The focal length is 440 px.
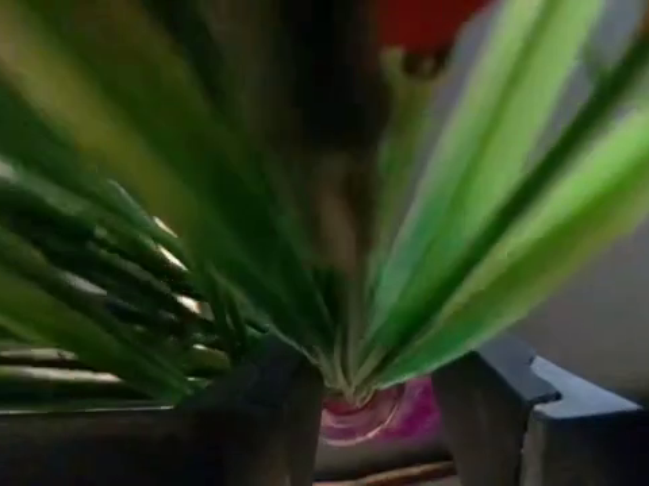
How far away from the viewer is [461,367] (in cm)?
8.0

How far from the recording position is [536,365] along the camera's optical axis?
0.070 meters

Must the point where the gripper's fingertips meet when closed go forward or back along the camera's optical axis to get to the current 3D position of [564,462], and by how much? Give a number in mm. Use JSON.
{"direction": "back", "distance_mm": 57}

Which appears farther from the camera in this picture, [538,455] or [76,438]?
[538,455]

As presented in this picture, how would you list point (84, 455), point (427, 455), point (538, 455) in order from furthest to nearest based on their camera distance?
point (427, 455) → point (538, 455) → point (84, 455)

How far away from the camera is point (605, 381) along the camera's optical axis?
0.218 meters

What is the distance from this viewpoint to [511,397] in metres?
0.063

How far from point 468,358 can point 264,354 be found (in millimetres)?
36

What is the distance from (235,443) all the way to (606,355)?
0.791ft

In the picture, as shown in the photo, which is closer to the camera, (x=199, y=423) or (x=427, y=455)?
(x=199, y=423)

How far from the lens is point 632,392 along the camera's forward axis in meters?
0.213

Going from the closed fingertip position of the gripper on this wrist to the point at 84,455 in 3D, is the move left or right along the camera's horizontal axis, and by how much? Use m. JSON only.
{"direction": "left", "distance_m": 0.034}

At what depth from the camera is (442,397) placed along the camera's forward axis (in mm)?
90

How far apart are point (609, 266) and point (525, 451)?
207mm

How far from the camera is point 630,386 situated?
0.214 meters

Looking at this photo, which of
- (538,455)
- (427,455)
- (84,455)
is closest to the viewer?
(84,455)

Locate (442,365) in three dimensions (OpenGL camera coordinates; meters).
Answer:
(0.024, -0.025, -0.088)

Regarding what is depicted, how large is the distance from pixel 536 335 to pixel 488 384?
185mm

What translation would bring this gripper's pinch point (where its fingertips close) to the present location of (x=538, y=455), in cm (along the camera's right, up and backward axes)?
(1.3, -1.0, 5.2)

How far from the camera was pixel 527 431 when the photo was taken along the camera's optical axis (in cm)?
5.9

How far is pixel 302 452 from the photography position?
0.073 metres

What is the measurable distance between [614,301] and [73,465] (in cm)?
25.5

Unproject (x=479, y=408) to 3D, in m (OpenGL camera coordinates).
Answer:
(0.027, -0.028, -0.074)

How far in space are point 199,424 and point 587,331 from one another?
0.793 feet

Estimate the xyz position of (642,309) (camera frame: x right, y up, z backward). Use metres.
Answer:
(0.164, -0.035, -0.217)

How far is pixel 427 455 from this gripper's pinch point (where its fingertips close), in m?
0.168
